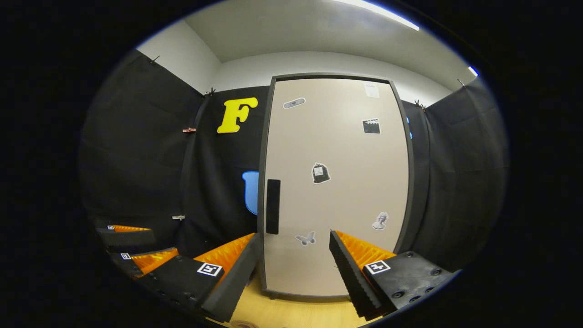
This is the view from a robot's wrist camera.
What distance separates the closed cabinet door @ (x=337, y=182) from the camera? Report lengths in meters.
0.296 m
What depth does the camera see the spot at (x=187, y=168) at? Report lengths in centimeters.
85.0 cm
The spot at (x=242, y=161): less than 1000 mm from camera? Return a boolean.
True
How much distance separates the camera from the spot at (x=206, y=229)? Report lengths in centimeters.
79.4 cm
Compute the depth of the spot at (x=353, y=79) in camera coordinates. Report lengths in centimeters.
31.8 cm
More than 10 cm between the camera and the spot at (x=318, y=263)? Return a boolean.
True
